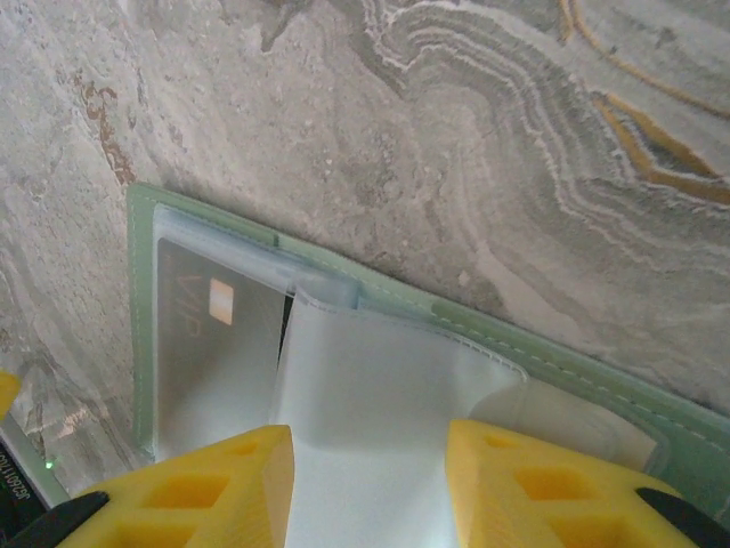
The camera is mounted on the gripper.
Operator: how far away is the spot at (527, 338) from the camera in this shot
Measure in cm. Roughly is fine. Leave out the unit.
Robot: 8
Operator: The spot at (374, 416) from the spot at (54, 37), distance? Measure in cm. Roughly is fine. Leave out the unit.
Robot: 18
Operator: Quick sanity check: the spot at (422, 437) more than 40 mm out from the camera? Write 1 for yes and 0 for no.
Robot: 1
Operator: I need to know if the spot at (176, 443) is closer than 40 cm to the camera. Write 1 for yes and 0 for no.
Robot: 1
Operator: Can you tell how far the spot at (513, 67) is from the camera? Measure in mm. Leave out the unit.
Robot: 77
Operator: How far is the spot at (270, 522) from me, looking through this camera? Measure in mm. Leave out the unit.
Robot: 76
